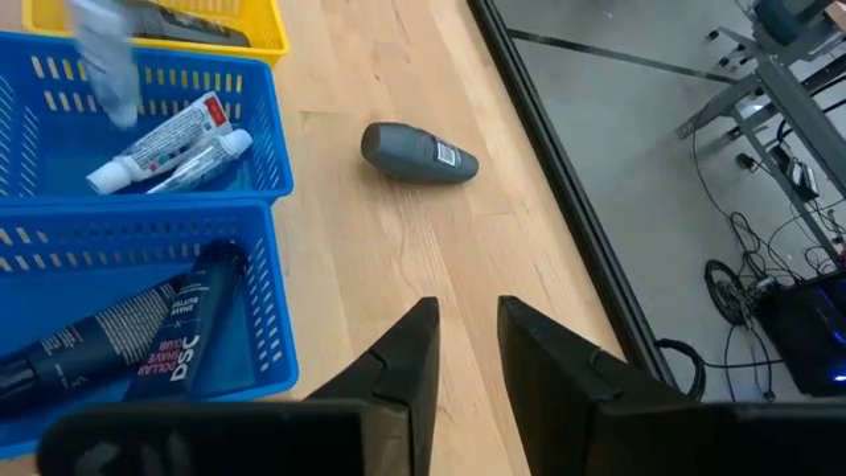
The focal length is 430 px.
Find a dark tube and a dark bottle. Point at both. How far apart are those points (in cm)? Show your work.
Dark tube: pixel (95, 349), depth ≈ 21.9 cm
Dark bottle: pixel (165, 374), depth ≈ 21.1 cm
Difference across the image ≈ 4.2 cm
Depth difference = 21.9 − 21.1 = 0.8 cm
Total distance = √(difference across the image² + depth difference²) = √(4.2² + 0.8²) = 4.3 cm
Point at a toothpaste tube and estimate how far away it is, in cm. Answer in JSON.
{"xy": [153, 156], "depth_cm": 27.7}
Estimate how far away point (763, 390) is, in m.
1.814
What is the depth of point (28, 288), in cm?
23.6
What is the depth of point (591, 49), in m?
2.567
